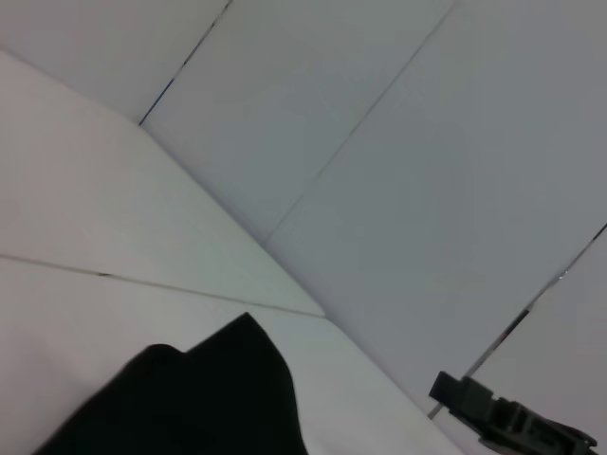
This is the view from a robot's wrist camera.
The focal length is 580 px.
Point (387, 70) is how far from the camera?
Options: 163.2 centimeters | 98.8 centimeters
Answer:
98.8 centimeters
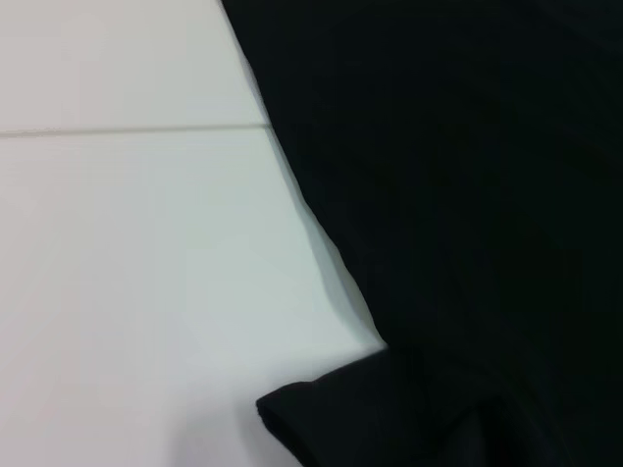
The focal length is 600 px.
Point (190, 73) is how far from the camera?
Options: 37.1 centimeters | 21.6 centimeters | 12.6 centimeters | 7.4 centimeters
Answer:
37.1 centimeters
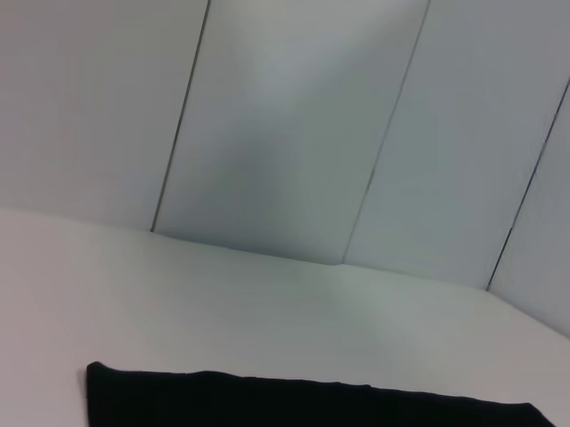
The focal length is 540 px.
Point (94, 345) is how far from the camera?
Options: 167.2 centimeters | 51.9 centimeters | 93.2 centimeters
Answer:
51.9 centimeters
